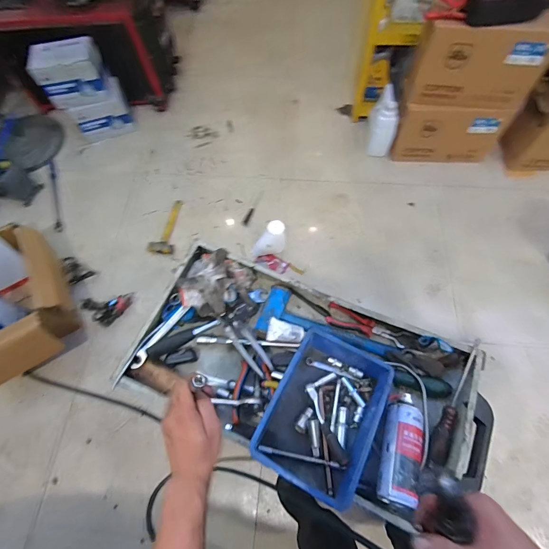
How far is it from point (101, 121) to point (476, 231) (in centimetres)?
206.2

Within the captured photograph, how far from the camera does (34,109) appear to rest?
81.56 inches

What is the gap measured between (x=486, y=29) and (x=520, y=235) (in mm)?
896

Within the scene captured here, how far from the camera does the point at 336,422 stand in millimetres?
607

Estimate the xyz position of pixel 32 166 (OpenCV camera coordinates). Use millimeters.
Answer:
(-1429, -638, 1958)

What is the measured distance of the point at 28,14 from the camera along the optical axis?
5.777ft

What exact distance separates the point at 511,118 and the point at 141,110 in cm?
204.7

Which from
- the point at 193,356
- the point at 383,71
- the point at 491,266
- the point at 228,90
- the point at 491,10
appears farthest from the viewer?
the point at 228,90

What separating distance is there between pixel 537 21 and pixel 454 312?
110.5 cm

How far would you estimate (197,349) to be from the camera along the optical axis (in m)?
0.72

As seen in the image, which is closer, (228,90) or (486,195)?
(486,195)

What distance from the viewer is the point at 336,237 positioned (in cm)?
164.6

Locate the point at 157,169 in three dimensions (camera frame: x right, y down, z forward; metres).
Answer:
(-0.647, -0.581, 1.840)

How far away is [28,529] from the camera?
1169 mm

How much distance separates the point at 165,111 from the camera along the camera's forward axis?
2050 mm

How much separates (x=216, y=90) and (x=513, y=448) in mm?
2334

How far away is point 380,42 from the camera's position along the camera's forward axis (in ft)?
4.86

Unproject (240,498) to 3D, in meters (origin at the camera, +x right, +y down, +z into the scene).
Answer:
(-0.124, 0.805, 1.189)

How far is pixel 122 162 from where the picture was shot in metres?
1.86

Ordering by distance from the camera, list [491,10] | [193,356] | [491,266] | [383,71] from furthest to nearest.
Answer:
1. [383,71]
2. [491,266]
3. [491,10]
4. [193,356]

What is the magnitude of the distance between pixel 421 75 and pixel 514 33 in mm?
319

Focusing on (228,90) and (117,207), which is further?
(228,90)

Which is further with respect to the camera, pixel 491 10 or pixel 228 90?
pixel 228 90
